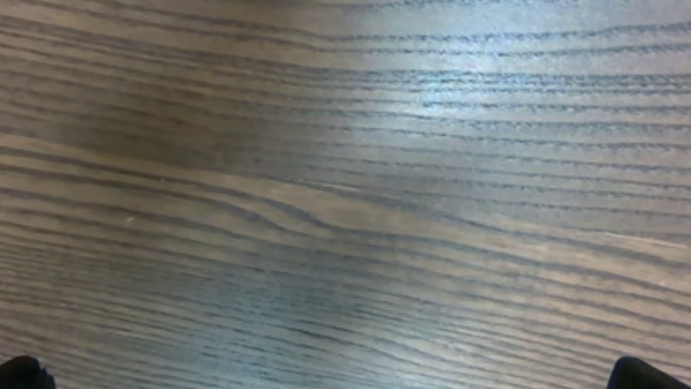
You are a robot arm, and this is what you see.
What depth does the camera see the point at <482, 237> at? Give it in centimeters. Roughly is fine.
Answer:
~19cm
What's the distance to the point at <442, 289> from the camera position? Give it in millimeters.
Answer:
~197mm
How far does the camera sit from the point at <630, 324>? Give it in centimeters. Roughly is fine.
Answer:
~20cm
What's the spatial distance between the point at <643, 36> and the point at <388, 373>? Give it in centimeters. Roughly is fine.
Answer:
~15cm
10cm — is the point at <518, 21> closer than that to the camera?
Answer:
No
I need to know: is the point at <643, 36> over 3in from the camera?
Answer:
Yes
